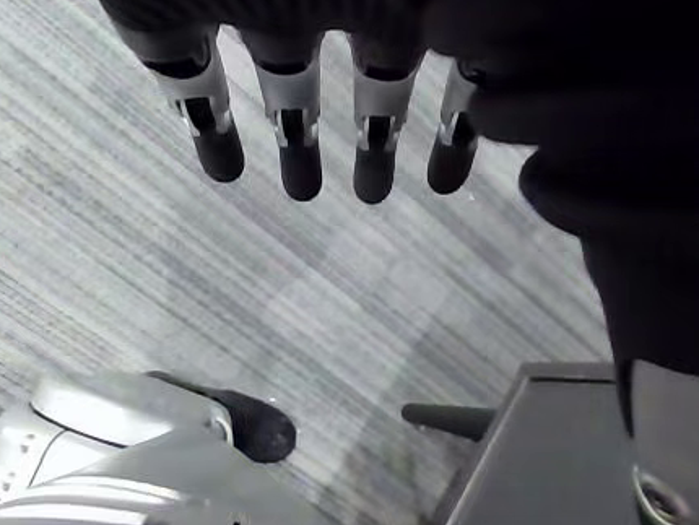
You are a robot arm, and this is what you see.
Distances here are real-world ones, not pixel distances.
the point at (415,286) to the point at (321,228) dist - 15 cm
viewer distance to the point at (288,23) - 8 cm
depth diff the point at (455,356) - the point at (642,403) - 59 cm
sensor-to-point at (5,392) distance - 52 cm
